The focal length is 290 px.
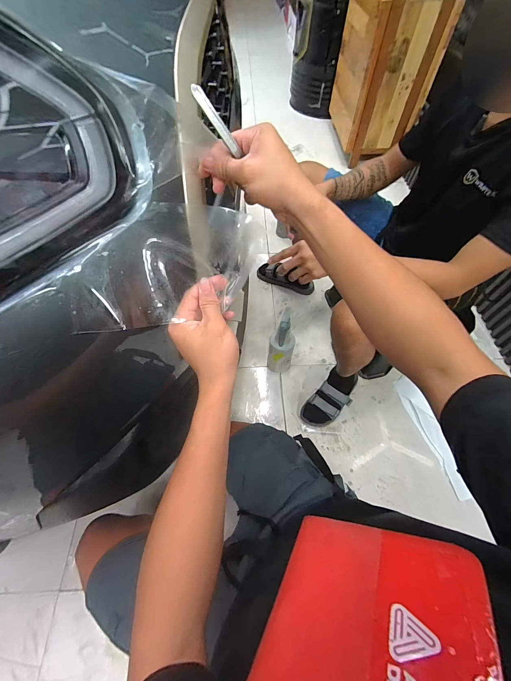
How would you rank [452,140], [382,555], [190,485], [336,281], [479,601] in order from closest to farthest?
[479,601], [382,555], [190,485], [336,281], [452,140]

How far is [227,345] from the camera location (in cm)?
33.1

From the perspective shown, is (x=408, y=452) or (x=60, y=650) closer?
(x=60, y=650)

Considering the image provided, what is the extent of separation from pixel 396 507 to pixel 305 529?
2.768ft

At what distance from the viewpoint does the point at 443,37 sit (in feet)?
4.285

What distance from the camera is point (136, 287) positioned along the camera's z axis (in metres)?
0.296

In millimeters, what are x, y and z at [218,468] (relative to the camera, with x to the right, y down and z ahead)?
(-41, 143, 326)

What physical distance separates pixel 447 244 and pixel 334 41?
2024 millimetres

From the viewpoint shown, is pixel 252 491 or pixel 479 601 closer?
pixel 479 601

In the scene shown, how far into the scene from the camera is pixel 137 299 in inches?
11.75

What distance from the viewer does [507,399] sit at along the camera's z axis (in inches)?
9.90

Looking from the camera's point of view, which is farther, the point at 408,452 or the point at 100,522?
the point at 408,452

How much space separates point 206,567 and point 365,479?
0.698 metres

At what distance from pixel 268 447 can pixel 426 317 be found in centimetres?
51.8

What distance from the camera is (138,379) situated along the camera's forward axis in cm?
57.1

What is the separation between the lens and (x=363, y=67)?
1428 millimetres

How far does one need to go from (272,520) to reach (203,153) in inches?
22.35

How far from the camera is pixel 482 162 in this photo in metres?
0.531

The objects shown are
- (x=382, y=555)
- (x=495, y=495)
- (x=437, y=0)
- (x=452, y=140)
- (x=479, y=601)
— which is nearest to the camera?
(x=479, y=601)

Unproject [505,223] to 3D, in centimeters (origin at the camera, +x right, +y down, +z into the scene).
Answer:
(43.6, -20.4, 50.5)

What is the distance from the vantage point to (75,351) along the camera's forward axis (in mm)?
350

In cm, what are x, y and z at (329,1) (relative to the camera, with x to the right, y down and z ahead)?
(43.0, -196.2, 168.2)

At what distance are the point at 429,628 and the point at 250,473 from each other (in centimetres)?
62.3
